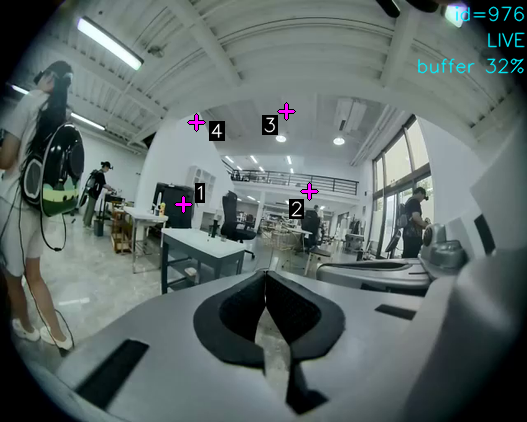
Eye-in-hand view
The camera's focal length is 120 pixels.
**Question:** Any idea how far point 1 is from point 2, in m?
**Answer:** 5.86

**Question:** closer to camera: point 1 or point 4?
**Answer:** point 1

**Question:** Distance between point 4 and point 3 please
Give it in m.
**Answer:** 4.31

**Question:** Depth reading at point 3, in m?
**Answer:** 5.07

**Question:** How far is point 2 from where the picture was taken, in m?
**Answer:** 6.33

